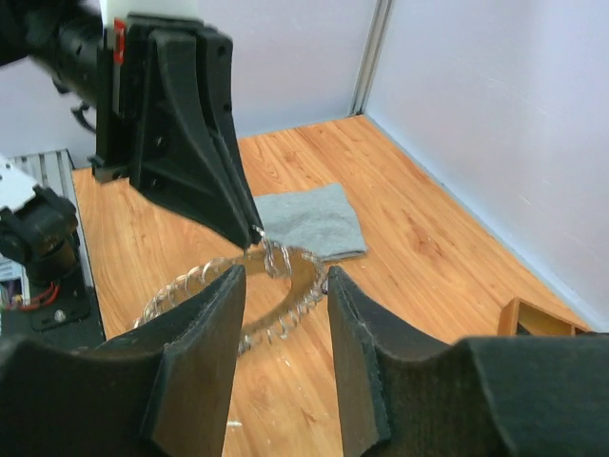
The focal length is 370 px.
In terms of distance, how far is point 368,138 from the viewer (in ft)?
3.038

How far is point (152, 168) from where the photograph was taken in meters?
0.218

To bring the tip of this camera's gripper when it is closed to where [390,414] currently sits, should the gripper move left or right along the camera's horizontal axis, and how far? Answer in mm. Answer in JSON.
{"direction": "right", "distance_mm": 21}

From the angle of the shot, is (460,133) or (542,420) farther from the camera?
(460,133)

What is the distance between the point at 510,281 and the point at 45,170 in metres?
0.901

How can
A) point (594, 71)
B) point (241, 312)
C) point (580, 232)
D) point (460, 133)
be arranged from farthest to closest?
1. point (460, 133)
2. point (580, 232)
3. point (594, 71)
4. point (241, 312)

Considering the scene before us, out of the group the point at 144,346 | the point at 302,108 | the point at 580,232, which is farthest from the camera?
the point at 302,108

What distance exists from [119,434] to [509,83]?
30.74 inches

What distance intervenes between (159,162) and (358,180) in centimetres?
62.9

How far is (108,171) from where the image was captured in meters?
0.216

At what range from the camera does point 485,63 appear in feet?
2.256

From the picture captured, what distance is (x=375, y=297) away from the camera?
0.608m

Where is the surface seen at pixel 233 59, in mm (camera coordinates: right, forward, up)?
(-145, 784, 354)

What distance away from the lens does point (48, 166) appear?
0.718m

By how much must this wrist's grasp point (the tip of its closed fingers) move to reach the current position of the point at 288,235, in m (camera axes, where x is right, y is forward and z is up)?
(-0.016, 0.496, 0.003)

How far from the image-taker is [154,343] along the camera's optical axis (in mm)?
73

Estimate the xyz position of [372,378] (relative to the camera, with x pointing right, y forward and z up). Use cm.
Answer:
(1.2, 6.1, -2.5)

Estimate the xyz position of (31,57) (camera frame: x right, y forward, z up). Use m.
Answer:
(-0.177, 0.240, 0.110)

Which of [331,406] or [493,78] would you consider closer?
[331,406]

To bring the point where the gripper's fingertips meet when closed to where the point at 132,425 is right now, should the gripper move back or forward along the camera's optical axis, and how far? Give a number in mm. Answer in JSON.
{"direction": "back", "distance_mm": 93}

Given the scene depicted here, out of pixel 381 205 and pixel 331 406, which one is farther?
pixel 381 205

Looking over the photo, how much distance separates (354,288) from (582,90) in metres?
0.652

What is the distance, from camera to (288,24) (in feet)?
2.580

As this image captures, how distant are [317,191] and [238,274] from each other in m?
0.594

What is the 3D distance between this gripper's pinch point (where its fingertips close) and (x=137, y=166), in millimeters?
125

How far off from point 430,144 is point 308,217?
390 millimetres

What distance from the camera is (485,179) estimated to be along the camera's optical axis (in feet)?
2.472
